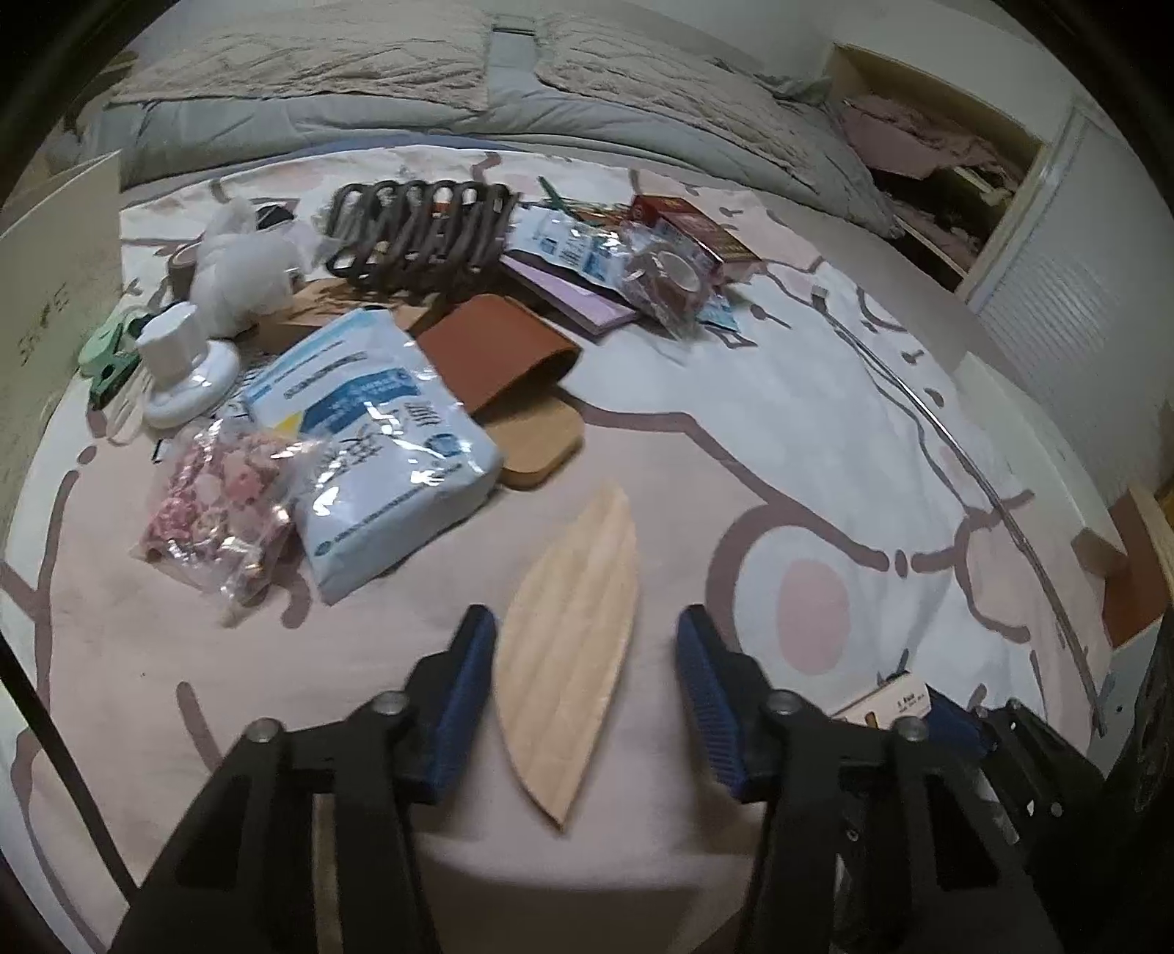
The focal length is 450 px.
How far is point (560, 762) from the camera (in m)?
0.096
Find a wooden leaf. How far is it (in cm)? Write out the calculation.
Position in the image: (564, 634)
Opposite edges: (502, 627), (620, 666)
Apparent span = sqrt((620 - 502)^2 + (666 - 627)^2) = 124 px
True span ≈ 3.2 cm
Depth = focal length * true span / apparent span = 450 * 3.2 / 124 = 11.6 cm
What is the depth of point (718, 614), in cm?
13.7
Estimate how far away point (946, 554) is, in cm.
19.2
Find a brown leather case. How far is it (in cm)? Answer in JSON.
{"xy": [491, 346], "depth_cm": 15.0}
